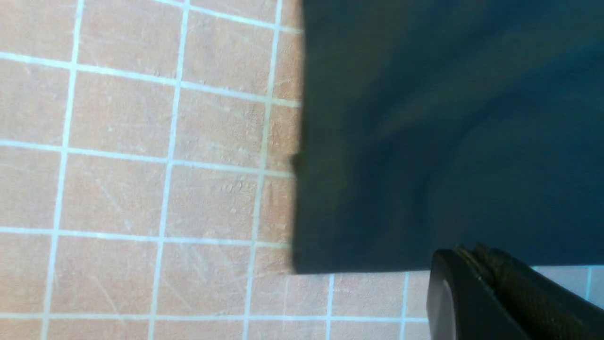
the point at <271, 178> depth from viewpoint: 0.240 m
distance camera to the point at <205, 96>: 0.231 m
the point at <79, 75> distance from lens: 0.216 m
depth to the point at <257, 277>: 0.238 m
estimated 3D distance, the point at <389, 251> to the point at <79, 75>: 0.195 m
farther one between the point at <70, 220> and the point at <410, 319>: the point at <410, 319>
